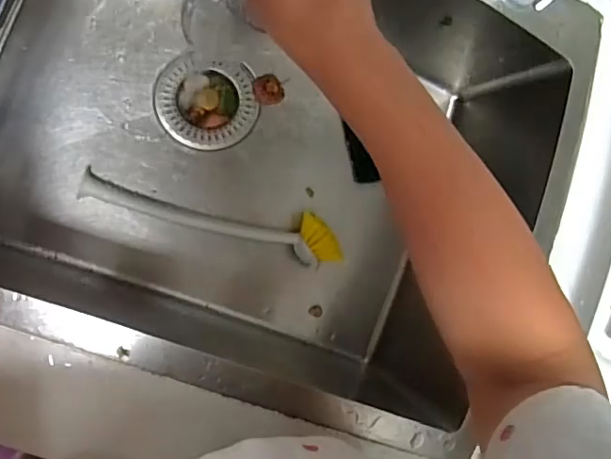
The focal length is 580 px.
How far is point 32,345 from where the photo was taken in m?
0.369

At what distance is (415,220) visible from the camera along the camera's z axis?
1.017 feet

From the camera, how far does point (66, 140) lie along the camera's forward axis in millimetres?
566

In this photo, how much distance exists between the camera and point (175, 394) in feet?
1.296

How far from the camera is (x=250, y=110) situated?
62.3 cm

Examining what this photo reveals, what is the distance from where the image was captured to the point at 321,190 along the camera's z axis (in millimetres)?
646

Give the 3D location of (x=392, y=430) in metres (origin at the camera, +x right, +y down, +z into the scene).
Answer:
(0.074, 0.158, 0.446)

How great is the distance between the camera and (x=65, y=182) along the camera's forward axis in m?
0.569

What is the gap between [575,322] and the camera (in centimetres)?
28.6

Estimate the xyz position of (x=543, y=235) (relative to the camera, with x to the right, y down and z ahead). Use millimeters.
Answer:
(206, -4, 477)

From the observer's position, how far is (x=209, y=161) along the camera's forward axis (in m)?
0.616
